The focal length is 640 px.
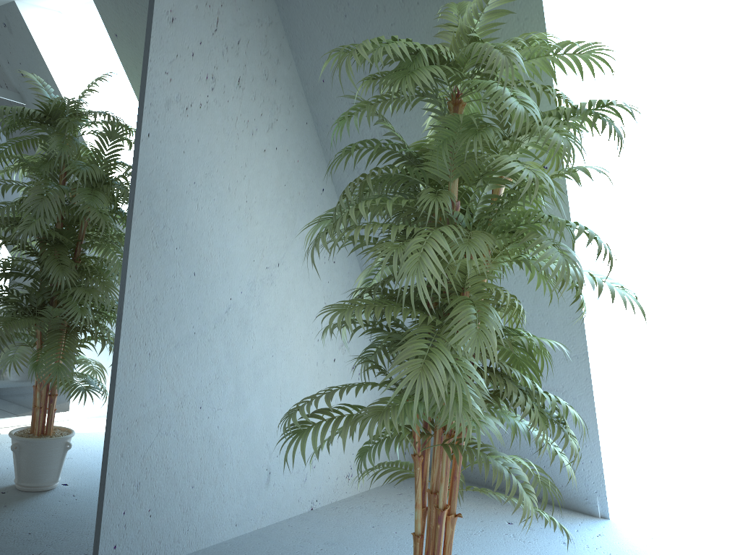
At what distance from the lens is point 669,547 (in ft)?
9.95

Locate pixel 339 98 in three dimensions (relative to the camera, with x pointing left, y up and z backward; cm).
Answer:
(13, 77, -278)

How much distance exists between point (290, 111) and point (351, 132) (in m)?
0.28

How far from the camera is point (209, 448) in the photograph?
253cm

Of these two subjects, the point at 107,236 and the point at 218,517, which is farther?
the point at 218,517

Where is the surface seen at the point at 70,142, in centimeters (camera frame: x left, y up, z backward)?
(94, 42, -200)

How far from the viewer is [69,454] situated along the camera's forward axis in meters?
2.06

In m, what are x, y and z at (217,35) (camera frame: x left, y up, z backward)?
(0.58, 0.92, -2.44)

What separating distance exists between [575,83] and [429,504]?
165 centimetres

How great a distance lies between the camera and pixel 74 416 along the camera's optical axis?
2.07 metres

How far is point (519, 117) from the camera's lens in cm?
202

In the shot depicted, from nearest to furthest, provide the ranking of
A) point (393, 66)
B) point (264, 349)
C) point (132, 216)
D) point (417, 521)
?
1. point (417, 521)
2. point (132, 216)
3. point (393, 66)
4. point (264, 349)

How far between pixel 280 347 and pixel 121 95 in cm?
123

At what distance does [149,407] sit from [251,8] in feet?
5.24

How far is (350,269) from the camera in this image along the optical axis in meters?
3.23

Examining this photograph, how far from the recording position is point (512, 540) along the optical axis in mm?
2927

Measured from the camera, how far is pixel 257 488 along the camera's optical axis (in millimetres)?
2770

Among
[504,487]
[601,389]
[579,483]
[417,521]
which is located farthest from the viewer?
[504,487]

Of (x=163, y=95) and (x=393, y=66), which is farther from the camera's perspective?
(x=393, y=66)

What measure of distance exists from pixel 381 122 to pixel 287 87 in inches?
35.4

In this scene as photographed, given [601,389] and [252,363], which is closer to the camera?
[252,363]

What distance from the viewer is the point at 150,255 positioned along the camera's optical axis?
225 cm

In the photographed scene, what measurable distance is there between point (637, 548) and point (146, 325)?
94.8 inches
